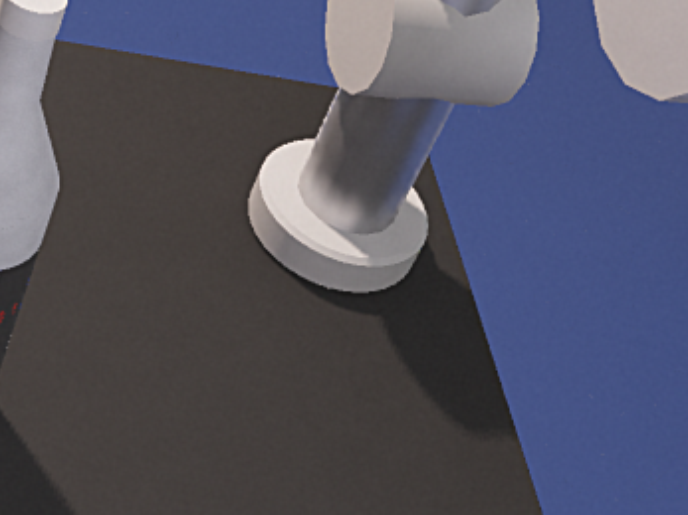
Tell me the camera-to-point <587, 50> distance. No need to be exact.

Roughly 289 centimetres

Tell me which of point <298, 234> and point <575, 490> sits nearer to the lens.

Point <298, 234>

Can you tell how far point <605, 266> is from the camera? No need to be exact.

Roughly 245 centimetres

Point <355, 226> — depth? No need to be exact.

Roughly 113 centimetres

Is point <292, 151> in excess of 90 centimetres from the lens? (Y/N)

Y

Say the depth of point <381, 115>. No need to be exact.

Roughly 106 centimetres

